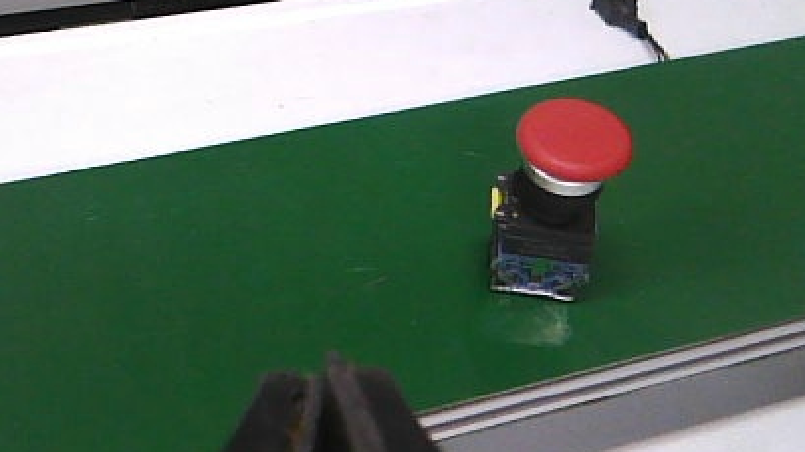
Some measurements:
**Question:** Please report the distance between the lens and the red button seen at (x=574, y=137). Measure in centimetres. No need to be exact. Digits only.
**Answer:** 34

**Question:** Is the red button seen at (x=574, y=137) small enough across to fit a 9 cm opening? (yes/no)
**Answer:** Yes.

